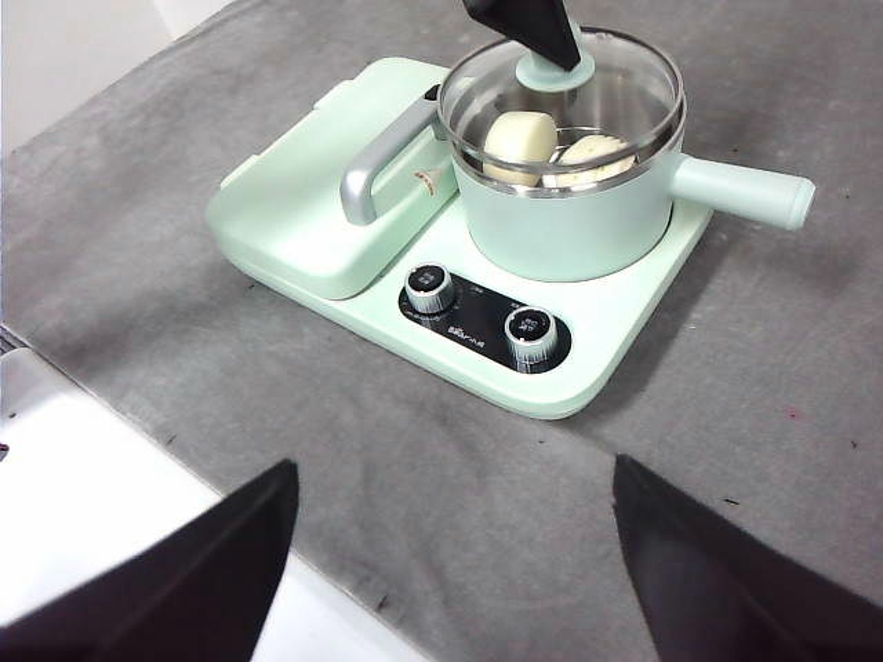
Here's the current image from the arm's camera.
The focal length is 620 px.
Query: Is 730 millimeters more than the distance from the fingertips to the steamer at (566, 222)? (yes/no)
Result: yes
